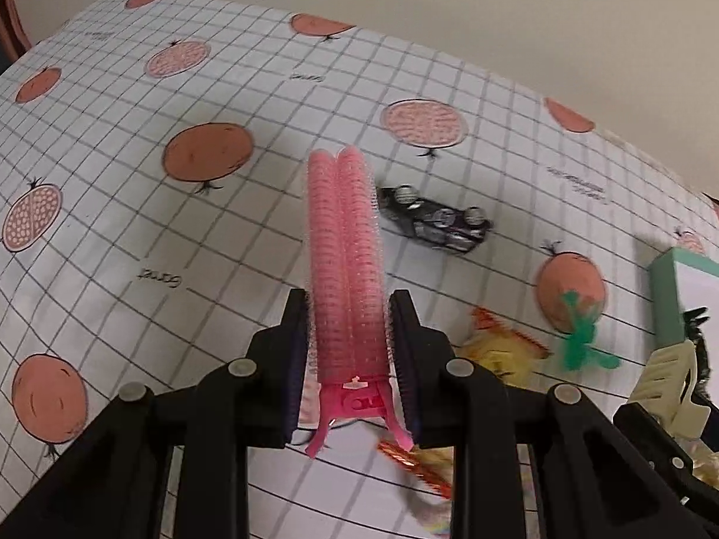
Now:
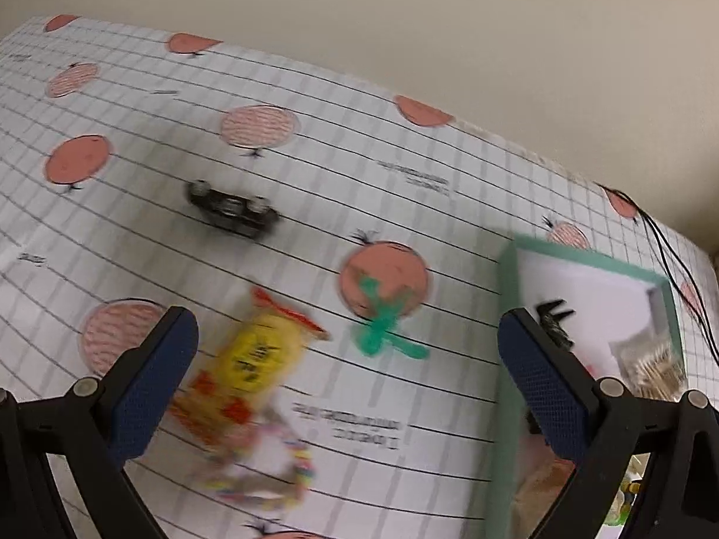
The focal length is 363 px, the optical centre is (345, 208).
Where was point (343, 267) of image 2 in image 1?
[538, 280]
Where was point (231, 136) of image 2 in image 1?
[400, 132]
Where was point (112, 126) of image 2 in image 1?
[247, 114]
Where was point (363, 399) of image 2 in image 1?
hidden
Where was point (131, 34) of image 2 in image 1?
[240, 12]
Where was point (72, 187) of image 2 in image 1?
[206, 185]
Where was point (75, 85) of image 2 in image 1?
[183, 65]
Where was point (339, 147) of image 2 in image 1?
[510, 151]
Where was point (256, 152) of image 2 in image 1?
[432, 153]
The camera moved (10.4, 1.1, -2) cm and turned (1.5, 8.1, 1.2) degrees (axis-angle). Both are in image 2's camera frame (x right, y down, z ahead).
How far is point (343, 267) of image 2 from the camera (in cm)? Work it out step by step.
Same point in image 1: (538, 280)
Lens distortion: too large to triangulate
Depth ~ 25.7 cm
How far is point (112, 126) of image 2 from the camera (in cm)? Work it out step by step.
Same point in image 1: (247, 114)
Lens distortion: too large to triangulate
Depth ~ 29.1 cm
